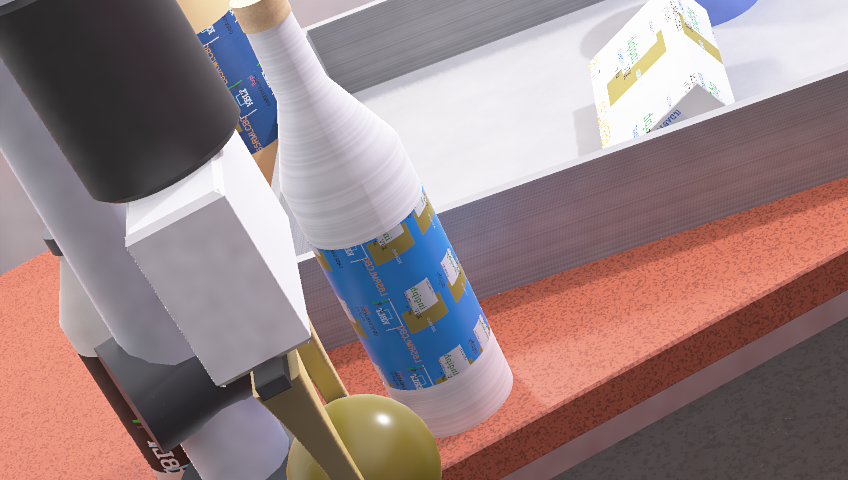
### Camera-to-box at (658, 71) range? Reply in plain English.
The distance from the camera to the box at (658, 71) is 118.7 cm.

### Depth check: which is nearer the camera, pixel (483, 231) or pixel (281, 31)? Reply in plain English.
Between pixel (483, 231) and pixel (281, 31), the one that comes first in depth is pixel (281, 31).

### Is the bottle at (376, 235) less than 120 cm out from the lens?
yes

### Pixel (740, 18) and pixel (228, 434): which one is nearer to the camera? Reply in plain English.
Comparing pixel (740, 18) with pixel (228, 434), the nearer to the camera is pixel (228, 434).

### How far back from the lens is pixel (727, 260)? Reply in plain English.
Judging by eye, pixel (727, 260) is 108.6 cm from the camera.

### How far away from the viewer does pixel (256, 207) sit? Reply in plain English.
Seen from the camera, pixel (256, 207) lies at a depth of 56.4 cm.

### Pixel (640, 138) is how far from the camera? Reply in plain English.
The depth of pixel (640, 138) is 110.2 cm.

